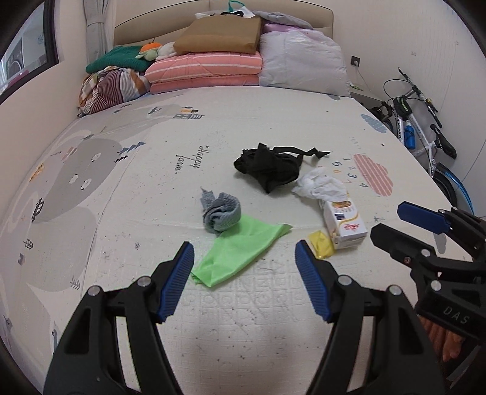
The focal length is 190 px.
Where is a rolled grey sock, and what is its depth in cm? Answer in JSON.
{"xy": [220, 212], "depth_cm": 25.9}
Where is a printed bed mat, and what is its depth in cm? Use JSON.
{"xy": [151, 170], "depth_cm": 37.2}
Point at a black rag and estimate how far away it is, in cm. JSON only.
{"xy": [270, 170], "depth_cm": 31.9}
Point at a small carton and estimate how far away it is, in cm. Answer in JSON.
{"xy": [344, 224], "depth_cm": 24.8}
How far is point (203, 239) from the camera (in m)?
0.281
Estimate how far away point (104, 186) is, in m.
0.346
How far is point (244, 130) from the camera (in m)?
0.497
